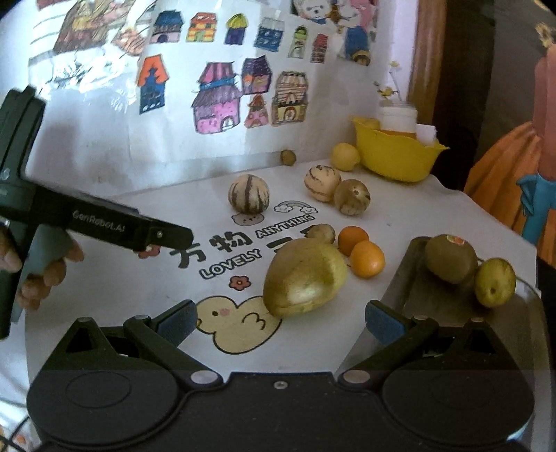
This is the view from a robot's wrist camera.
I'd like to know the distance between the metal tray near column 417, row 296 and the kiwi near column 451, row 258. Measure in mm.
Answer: The distance is about 52mm.
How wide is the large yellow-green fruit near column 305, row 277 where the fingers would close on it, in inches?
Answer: Something like 2.6in.
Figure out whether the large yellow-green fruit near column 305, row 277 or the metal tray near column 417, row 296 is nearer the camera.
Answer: The large yellow-green fruit is nearer the lens.
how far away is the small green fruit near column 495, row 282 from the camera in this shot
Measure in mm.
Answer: It's roughly 186mm from the lens.
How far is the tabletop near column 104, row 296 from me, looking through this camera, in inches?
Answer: Approximately 7.3in.
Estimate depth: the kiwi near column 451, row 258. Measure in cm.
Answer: Its depth is about 22.0cm.
